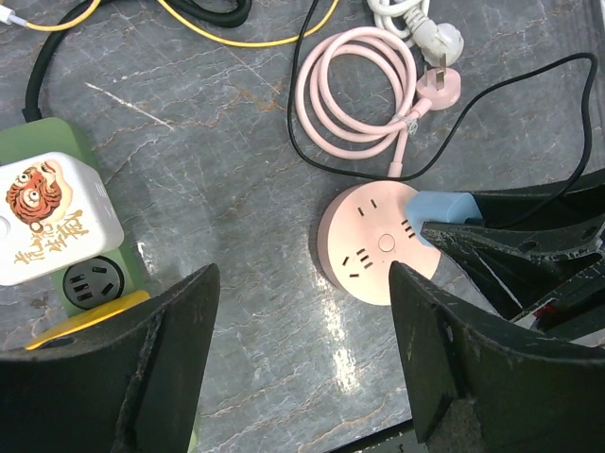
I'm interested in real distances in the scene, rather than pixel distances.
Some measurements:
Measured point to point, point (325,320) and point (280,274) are 6 cm apart.
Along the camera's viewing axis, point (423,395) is 11 cm out.
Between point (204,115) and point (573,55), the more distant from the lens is point (573,55).
